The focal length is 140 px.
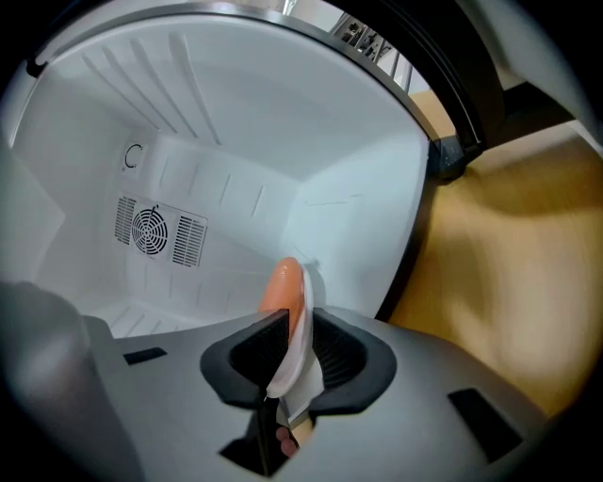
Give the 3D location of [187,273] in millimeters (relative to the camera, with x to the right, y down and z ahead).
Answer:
(-216, 65, 225)

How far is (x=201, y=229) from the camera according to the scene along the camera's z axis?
0.731 feet

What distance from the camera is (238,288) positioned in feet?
0.860

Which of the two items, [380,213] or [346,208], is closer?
[380,213]

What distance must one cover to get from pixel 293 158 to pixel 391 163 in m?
0.134

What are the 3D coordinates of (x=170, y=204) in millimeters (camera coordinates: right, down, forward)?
(-229, -61, 195)

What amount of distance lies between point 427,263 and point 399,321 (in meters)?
0.053

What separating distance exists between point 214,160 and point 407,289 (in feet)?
1.038

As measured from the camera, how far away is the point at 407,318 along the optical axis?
0.296 ft

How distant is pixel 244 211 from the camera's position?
0.242 metres

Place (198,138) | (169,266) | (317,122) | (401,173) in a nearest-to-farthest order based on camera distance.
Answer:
1. (401,173)
2. (317,122)
3. (198,138)
4. (169,266)

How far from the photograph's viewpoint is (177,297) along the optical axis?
0.732ft

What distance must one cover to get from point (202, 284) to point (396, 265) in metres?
0.306

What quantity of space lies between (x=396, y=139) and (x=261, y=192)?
0.218 meters

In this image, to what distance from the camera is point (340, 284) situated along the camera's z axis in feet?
0.335

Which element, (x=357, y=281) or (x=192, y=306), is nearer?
(x=357, y=281)

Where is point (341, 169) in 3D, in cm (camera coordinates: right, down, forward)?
(4.4, -7.5, 14.2)

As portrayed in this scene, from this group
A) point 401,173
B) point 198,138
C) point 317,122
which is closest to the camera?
point 401,173

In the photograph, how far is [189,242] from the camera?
219mm

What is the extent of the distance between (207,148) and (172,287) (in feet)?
0.888

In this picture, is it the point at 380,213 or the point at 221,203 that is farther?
the point at 221,203

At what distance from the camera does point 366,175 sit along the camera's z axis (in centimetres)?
10.5

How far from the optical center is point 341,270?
0.105m
